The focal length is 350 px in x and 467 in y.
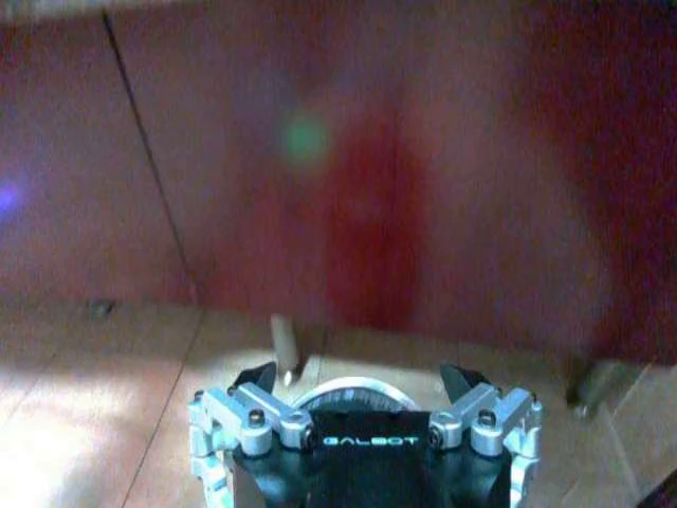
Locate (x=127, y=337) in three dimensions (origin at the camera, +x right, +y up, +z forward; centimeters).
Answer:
(-51.5, -13.9, 83.2)

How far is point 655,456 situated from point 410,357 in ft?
1.40

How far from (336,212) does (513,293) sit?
264 millimetres

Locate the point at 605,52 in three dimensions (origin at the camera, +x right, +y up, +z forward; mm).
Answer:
(249, 146, 321)

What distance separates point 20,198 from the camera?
523 millimetres

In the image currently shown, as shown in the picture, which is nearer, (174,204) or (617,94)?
(617,94)

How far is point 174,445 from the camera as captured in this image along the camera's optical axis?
68.3 centimetres

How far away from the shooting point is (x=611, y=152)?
1.209 ft

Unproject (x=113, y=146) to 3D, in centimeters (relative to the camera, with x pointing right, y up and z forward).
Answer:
(-29.8, 11.2, 45.2)

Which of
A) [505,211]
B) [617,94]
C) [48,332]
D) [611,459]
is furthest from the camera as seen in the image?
[48,332]

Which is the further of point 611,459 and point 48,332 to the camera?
point 48,332

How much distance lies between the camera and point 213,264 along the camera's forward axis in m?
0.54

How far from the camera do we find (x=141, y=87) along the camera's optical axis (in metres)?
0.41

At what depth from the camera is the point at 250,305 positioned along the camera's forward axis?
22.61 inches

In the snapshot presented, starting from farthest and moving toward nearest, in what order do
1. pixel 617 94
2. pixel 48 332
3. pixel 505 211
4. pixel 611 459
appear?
pixel 48 332
pixel 611 459
pixel 505 211
pixel 617 94

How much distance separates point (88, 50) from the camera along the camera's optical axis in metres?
0.39

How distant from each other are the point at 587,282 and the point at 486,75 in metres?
0.27

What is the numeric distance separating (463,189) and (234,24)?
0.29 metres

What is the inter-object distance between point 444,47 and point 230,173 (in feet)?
0.92

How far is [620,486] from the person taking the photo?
24.36 inches

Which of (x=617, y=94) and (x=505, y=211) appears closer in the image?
(x=617, y=94)

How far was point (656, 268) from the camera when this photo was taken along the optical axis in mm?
433

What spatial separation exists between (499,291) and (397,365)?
0.32 meters
